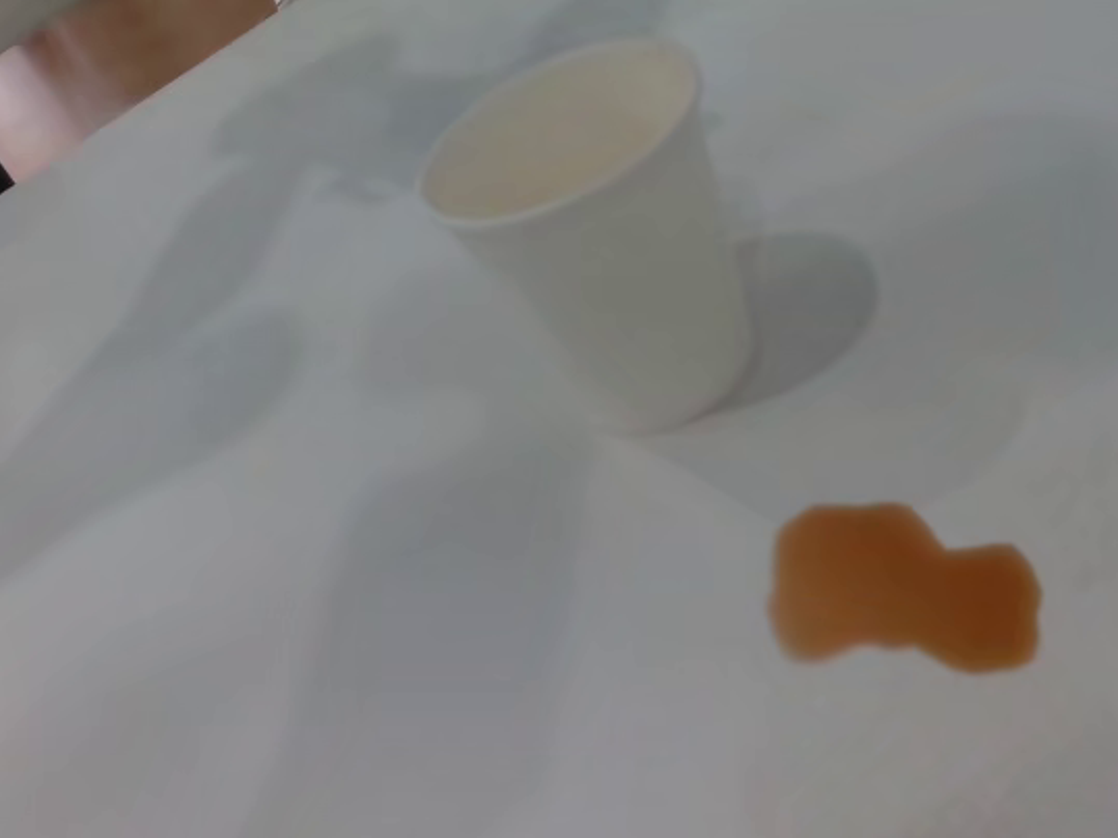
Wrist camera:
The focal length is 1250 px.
Split the photo with one vertical cut so the stain located at 907,585 and the cup located at 598,220 land in different parts: is the cup located at 598,220 in the left or right part?
A: left B: right
-> A
Splitting the picture with one vertical line so the cup located at 598,220 and the stain located at 907,585 land on different sides, which side gets the cup located at 598,220: right or left?
A: right B: left
-> B
